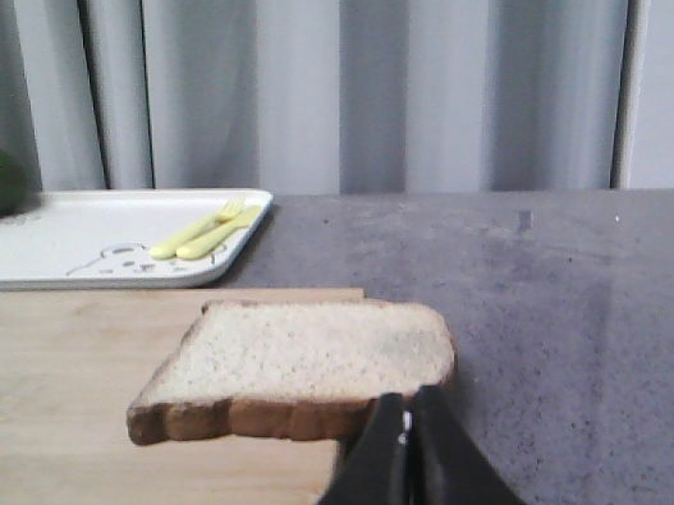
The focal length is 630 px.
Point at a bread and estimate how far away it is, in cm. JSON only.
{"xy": [265, 370], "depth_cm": 29.1}
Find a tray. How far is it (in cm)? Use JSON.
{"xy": [83, 238], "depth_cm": 58.2}
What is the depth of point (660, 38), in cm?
68.9
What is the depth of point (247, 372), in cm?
28.9
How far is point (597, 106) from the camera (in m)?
0.737
